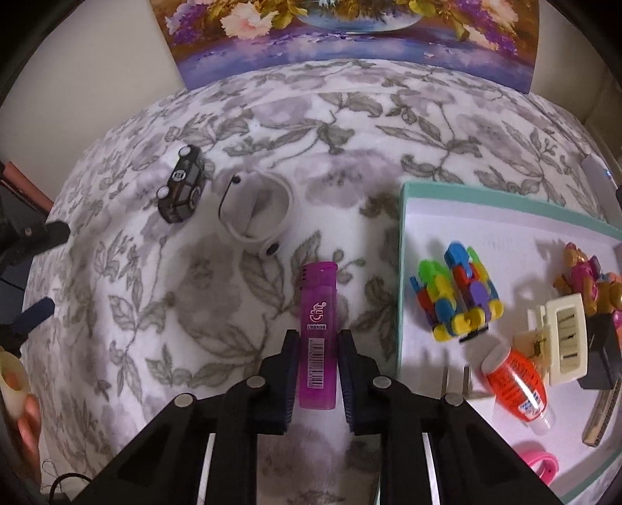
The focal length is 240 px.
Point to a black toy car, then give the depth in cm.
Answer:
(182, 188), 15.7 cm

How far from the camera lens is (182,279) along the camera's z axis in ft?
0.516

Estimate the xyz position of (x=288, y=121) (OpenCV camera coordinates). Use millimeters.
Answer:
(-25, -144, 192)

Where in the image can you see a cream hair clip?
(566, 340)

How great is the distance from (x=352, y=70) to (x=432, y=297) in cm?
29.8

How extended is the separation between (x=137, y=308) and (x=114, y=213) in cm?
14.2

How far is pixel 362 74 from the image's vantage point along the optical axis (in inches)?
8.38

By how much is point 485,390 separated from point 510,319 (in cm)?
4.6

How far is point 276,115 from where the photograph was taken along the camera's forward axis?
0.193m

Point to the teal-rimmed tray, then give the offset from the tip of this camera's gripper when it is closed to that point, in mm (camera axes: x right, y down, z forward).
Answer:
(401, 280), offset (38, -33, -27)

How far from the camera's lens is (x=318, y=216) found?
0.154 metres

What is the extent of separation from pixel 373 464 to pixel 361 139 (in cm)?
22.7

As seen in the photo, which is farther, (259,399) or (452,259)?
(452,259)

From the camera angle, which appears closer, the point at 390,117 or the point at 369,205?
the point at 369,205

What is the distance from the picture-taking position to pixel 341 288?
0.136 metres

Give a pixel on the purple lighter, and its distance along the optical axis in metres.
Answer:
(318,330), 0.120 metres

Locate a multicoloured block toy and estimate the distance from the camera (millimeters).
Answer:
[455, 297], 94 millimeters

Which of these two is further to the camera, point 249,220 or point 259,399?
point 249,220

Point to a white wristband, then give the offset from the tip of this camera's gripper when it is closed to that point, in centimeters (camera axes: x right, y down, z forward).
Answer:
(255,212), offset (-4.4, -8.1, 3.5)

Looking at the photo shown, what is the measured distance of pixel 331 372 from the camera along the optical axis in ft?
0.367

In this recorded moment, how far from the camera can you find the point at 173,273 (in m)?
0.161

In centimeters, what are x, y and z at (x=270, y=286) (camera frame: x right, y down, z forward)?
(-2.7, 0.8, 14.4)

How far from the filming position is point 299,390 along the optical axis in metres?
0.119
